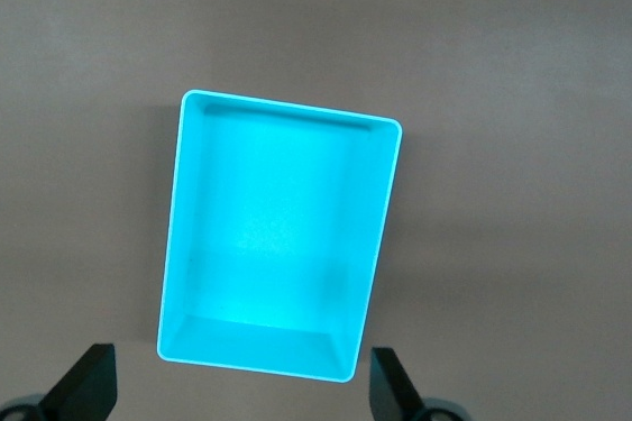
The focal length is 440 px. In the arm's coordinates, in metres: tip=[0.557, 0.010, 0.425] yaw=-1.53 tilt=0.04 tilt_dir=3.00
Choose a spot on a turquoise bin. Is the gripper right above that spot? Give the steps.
Turquoise bin: pixel (284, 184)
Where the gripper would land: (266, 193)
Error right in the image ≈ 0.023 m
Error up in the image ≈ 0.011 m
Image right, in the arm's axes = (cos(yaw), sin(yaw)) = (cos(-1.53), sin(-1.53)) = (0.041, -0.999)
Image up, in the arm's axes = (-sin(yaw), cos(yaw)) = (0.999, 0.041)
Move = error right × image right + error up × image up = 0.023 × (0.041, -0.999) + 0.011 × (0.999, 0.041) = (0.012, -0.023) m
Target = tip + move = (0.557, 0.010) + (0.012, -0.023) = (0.569, -0.013) m
Length of the move = √(0.012² + (-0.023)²) = 0.026 m
Lined up (within 0.02 m)? 0.026 ≥ 0.02, so no
